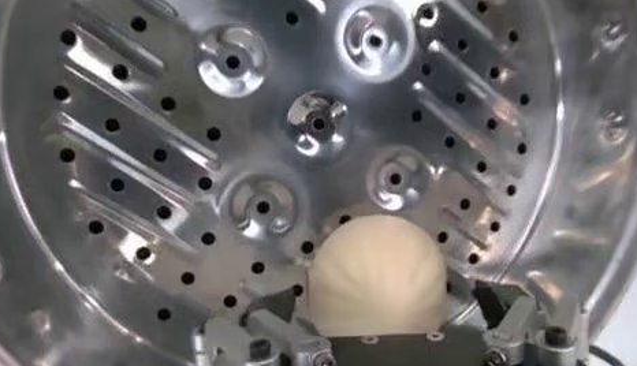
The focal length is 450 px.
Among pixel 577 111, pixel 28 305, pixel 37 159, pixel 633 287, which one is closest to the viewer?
pixel 28 305

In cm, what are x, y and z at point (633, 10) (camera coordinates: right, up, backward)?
(13.8, 7.6, -18.4)

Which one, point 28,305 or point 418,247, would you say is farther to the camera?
point 418,247

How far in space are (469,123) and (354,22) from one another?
0.084 meters

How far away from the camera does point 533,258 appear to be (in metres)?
0.244

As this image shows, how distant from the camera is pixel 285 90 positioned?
230 mm

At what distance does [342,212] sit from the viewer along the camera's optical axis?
0.801ft

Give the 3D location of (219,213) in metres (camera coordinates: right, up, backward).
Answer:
(-0.050, -0.016, -0.235)

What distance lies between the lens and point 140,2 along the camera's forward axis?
214 mm

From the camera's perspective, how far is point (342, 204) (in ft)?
0.799

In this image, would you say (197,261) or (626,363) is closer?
(197,261)

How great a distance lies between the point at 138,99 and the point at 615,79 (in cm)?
23.0

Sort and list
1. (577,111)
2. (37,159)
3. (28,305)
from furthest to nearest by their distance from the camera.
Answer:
(577,111) > (37,159) > (28,305)

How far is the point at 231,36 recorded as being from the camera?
22.2cm

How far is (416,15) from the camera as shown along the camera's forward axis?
0.766ft

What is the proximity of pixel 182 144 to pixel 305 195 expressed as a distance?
6.6 cm

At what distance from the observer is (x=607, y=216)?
0.674ft

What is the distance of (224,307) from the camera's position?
0.803 feet

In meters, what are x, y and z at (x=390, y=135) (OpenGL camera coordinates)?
(0.039, 0.025, -0.242)

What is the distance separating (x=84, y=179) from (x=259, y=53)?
0.102 metres

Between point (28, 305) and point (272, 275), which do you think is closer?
point (28, 305)

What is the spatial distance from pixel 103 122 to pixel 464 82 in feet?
0.603

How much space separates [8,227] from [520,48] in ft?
0.868
